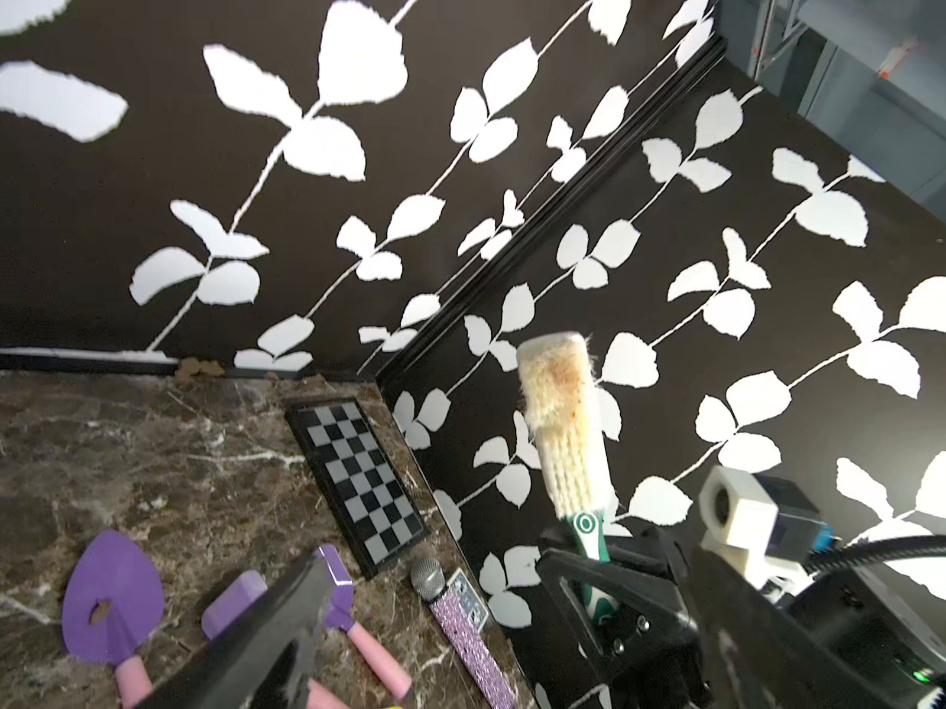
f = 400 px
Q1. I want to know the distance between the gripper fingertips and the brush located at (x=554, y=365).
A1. 0.097 m

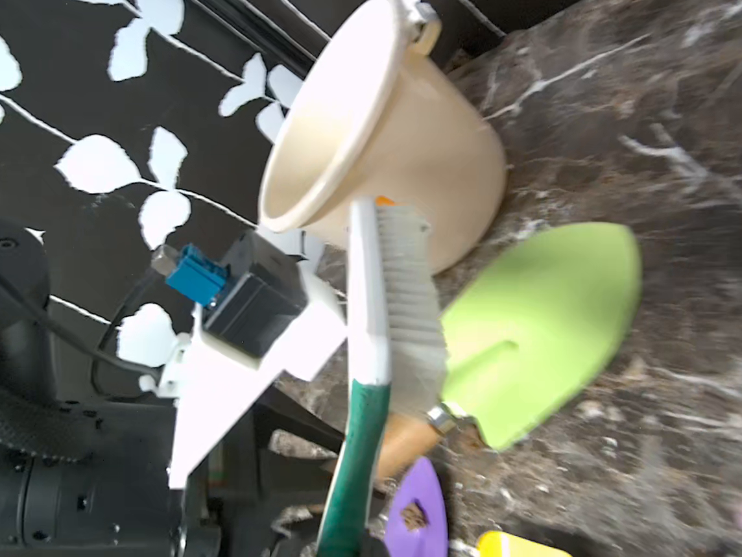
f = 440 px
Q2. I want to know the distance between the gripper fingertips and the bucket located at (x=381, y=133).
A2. 0.291 m

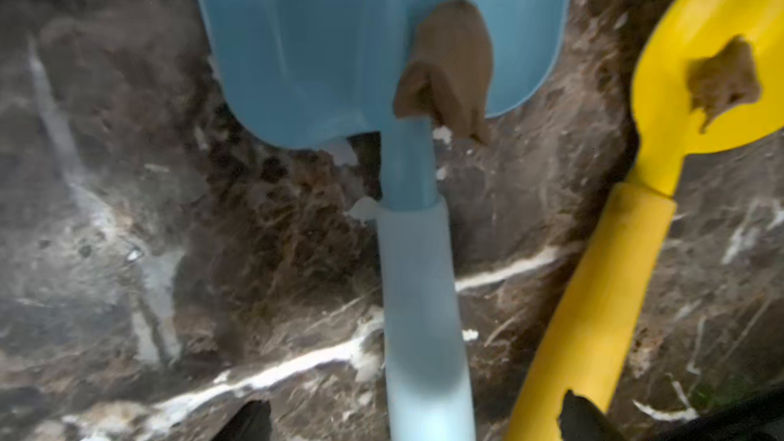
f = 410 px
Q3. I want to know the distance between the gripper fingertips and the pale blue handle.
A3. 0.011 m

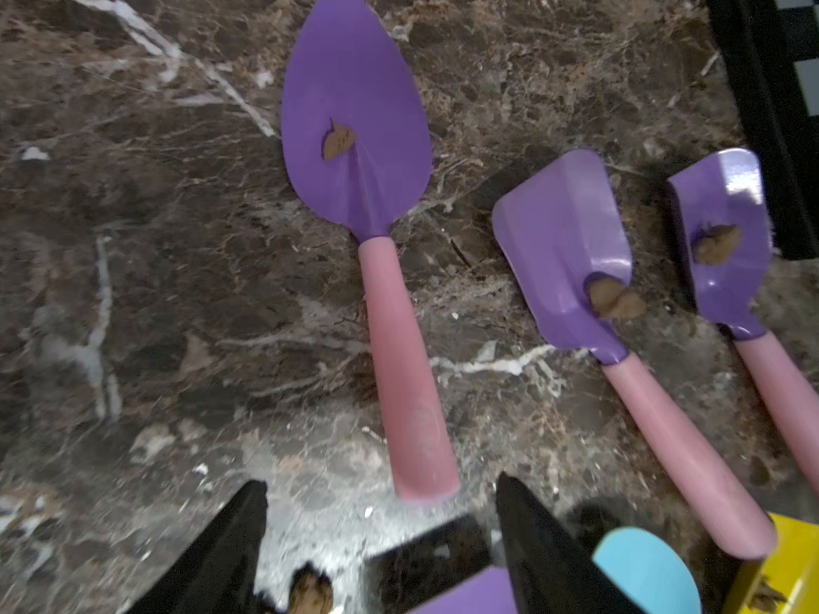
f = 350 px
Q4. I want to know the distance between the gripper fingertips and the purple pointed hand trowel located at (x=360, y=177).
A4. 0.128 m

